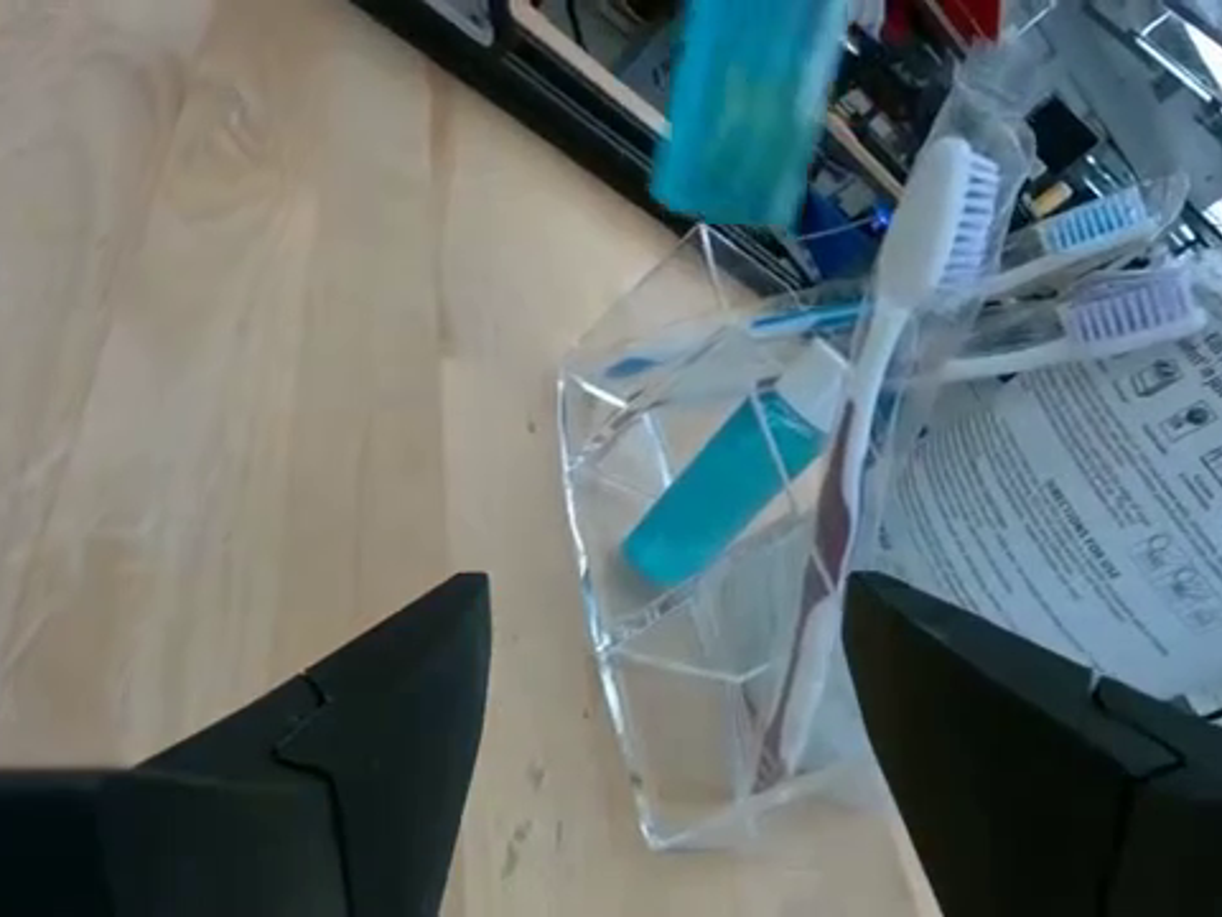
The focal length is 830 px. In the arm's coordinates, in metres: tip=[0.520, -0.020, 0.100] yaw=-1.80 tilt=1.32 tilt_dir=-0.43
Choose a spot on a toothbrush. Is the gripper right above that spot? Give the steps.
Toothbrush: at (1129, 314)
Where the gripper would land: (322, 865)
Gap right in the picture: about 0.117 m
Gap up in the picture: about 0.120 m
Picture right, in the arm's axes = (cos(yaw), sin(yaw)) = (cos(-1.80), sin(-1.80)) = (-0.227, -0.974)
Picture up, in the arm's axes = (-sin(yaw), cos(yaw)) = (0.974, -0.227)
Move = gap right * picture right + gap up * picture up = 0.117 * (-0.227, -0.974) + 0.120 * (0.974, -0.227) = (0.090, -0.141) m
Target = tip + move = (0.520, -0.020) + (0.090, -0.141) = (0.610, -0.161) m
Distance to move = sqrt(0.090^2 + (-0.141)^2) = 0.167 m
Lined up (within 0.02 m)? 0.167 >= 0.02, so no
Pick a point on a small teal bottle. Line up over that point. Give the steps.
Small teal bottle: at (726, 485)
Where the gripper would land: (322, 865)
Gap right in the picture: about 0.076 m
Gap up in the picture: about 0.119 m
Picture right, in the arm's axes = (cos(yaw), sin(yaw)) = (cos(-1.80), sin(-1.80)) = (-0.227, -0.974)
Picture up, in the arm's axes = (-sin(yaw), cos(yaw)) = (0.974, -0.227)
Move = gap right * picture right + gap up * picture up = 0.076 * (-0.227, -0.974) + 0.119 * (0.974, -0.227) = (0.099, -0.101) m
Target = tip + move = (0.520, -0.020) + (0.099, -0.101) = (0.619, -0.121) m
Distance to move = sqrt(0.099^2 + (-0.101)^2) = 0.141 m
Lined up to begin with (within 0.02 m)? 0.141 >= 0.02, so no
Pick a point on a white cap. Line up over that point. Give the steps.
White cap: at (813, 385)
Where the gripper would land: (322, 865)
Gap right in the picture: about 0.075 m
Gap up in the picture: about 0.128 m
Picture right, in the arm's axes = (cos(yaw), sin(yaw)) = (cos(-1.80), sin(-1.80)) = (-0.227, -0.974)
Picture up, in the arm's axes = (-sin(yaw), cos(yaw)) = (0.974, -0.227)
Move = gap right * picture right + gap up * picture up = 0.075 * (-0.227, -0.974) + 0.128 * (0.974, -0.227) = (0.108, -0.102) m
Target = tip + move = (0.520, -0.020) + (0.108, -0.102) = (0.628, -0.122) m
Distance to move = sqrt(0.108^2 + (-0.102)^2) = 0.149 m
Lined up to begin with (within 0.02 m)? 0.149 >= 0.02, so no
